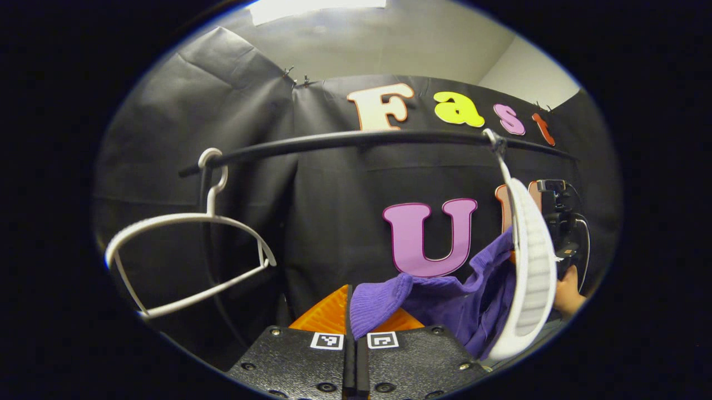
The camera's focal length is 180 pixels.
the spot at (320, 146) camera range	161 millimetres.
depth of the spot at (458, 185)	501 millimetres.
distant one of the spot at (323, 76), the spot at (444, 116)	The spot at (323, 76).
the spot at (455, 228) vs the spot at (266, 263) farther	The spot at (455, 228).
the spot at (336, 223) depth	509 millimetres.
